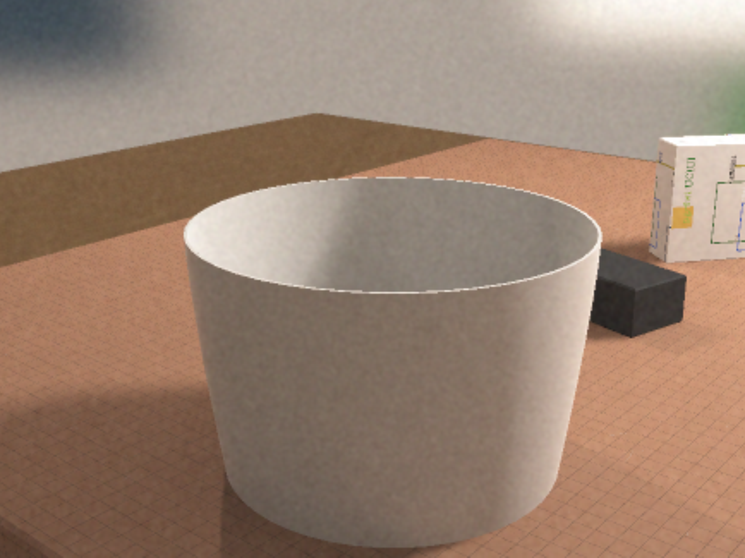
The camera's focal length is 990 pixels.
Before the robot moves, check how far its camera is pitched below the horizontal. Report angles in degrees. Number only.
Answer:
19
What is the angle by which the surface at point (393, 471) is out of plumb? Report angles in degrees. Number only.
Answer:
7
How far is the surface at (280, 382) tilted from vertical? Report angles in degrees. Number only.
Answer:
6
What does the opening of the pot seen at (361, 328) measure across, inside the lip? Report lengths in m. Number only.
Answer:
0.17
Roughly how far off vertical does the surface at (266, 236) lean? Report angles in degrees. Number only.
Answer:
5
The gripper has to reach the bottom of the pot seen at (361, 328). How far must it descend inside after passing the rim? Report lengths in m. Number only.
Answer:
0.10
